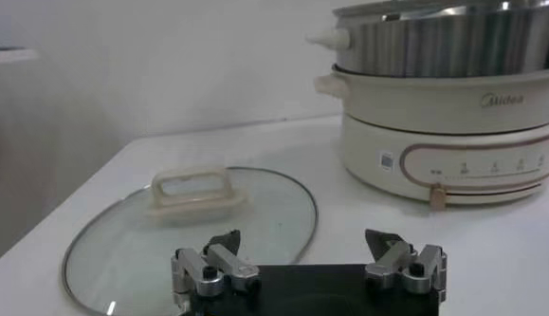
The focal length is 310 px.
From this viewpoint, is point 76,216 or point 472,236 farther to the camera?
point 76,216

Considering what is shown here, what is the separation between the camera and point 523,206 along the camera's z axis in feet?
1.094

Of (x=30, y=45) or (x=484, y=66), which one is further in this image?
(x=30, y=45)

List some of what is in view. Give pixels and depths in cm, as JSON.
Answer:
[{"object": "cover", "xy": [195, 222], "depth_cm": 38.1}, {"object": "steamer", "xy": [456, 42], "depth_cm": 27.6}]

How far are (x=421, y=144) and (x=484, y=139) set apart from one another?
0.192 ft

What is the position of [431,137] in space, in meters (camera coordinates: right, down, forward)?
(0.166, -0.022, 0.321)

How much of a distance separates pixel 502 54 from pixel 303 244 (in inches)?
10.09

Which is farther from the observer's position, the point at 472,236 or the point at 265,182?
the point at 265,182

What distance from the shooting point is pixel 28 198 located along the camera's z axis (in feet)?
2.558

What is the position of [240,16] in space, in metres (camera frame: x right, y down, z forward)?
(-0.071, -0.293, 0.653)

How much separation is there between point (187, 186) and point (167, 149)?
10.88 inches

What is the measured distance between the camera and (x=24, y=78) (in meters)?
0.681

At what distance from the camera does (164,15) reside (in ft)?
2.120

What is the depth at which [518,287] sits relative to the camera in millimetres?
241

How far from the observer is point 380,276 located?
5.99 inches

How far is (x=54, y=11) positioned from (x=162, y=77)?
0.758ft

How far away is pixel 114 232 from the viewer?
0.381m

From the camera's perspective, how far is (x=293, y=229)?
34.7 centimetres
